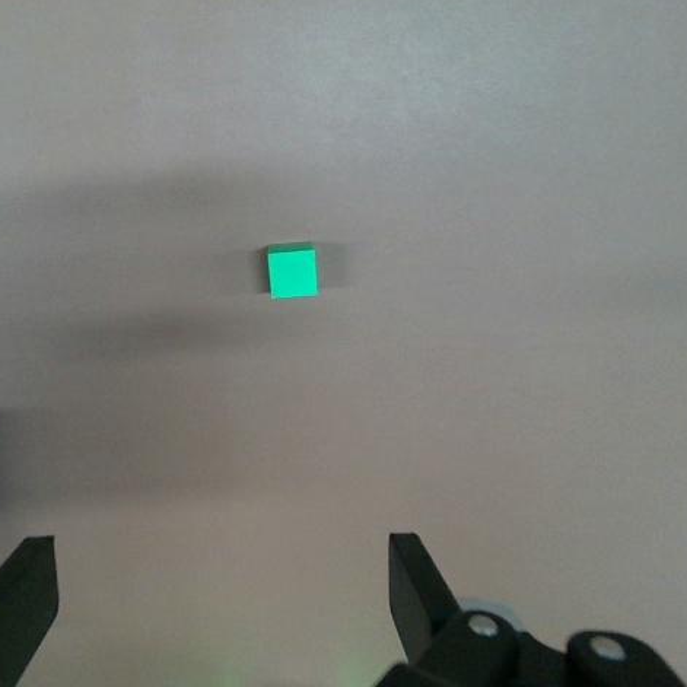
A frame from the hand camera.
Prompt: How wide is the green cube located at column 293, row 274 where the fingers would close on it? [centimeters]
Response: 3.5 centimeters

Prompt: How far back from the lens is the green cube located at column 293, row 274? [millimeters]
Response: 430 millimeters

